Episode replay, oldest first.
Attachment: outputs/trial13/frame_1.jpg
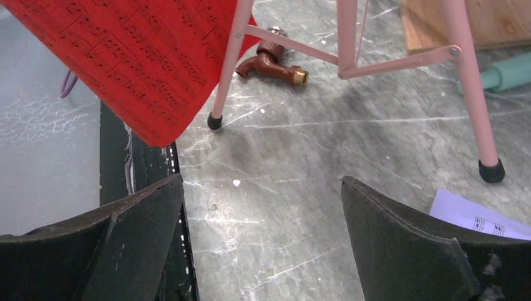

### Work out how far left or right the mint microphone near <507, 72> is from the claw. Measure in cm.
26.1 centimetres right.

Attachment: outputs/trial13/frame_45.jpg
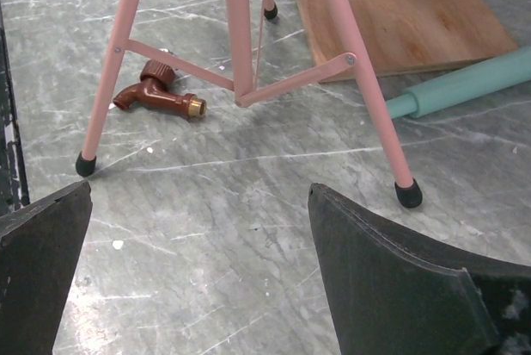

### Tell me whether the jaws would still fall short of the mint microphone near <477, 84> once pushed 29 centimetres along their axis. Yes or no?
No.

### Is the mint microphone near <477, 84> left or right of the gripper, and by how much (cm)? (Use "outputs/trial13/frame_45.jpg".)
27.1 centimetres right.

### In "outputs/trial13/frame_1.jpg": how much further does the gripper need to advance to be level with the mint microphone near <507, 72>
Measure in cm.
17.0 centimetres.

